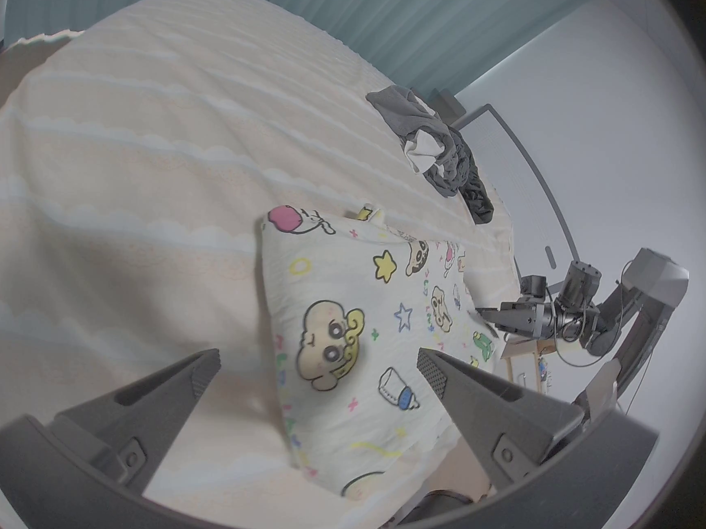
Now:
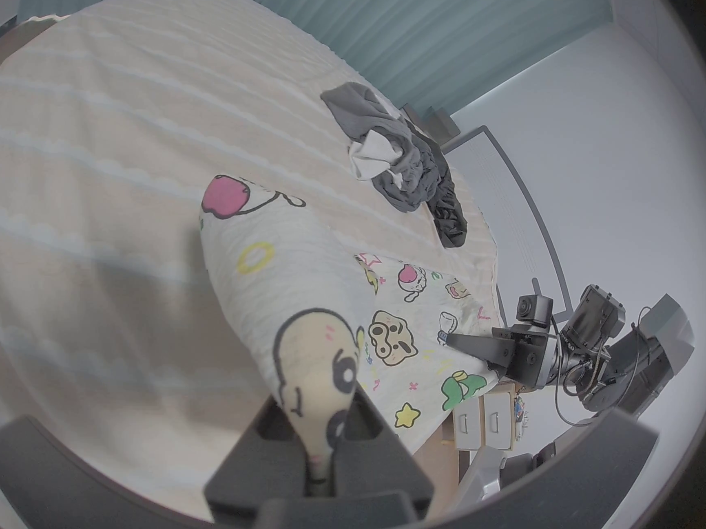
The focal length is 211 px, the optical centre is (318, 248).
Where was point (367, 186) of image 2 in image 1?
[422, 179]
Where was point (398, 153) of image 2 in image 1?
[442, 148]
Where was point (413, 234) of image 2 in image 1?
[456, 216]
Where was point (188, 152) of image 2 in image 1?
[327, 162]
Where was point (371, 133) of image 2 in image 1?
[420, 132]
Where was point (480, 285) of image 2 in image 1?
[502, 255]
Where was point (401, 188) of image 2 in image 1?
[443, 177]
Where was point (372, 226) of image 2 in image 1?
[435, 212]
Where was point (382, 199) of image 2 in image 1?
[432, 189]
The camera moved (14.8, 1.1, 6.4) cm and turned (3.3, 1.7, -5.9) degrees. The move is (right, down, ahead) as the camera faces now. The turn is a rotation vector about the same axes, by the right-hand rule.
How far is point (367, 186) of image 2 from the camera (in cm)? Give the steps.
In image 1: (422, 179)
Lens distortion: too large to triangulate
Estimated depth ≈ 40.4 cm
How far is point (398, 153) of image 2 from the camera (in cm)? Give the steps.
In image 1: (442, 148)
Lens distortion: too large to triangulate
Estimated depth ≈ 41.1 cm
